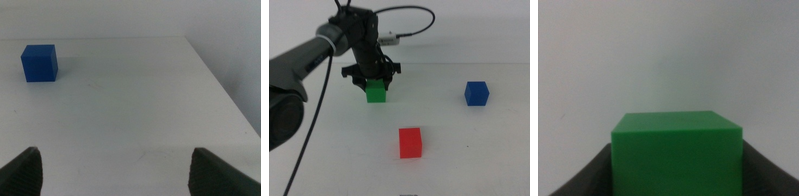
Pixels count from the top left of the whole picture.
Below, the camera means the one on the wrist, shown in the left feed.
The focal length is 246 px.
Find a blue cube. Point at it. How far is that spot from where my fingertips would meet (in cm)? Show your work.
Where the fingertips would meet: at (117, 163), depth ≈ 11.9 cm
Blue cube: at (39, 62), depth ≈ 43.2 cm
Forward = object depth - fingertip depth = 43.2 - 11.9 = 31.3 cm
Right of the fingertips ≈ -12.0 cm
Down from the fingertips ≈ -9.3 cm
Straight-line distance = sqrt(forward^2 + right^2 + down^2) = sqrt(31.3^2 + (-12.0)^2 + (-9.3)^2) = 34.8 cm
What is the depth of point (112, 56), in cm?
54.7
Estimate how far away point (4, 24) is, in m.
0.609
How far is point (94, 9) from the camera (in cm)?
59.3
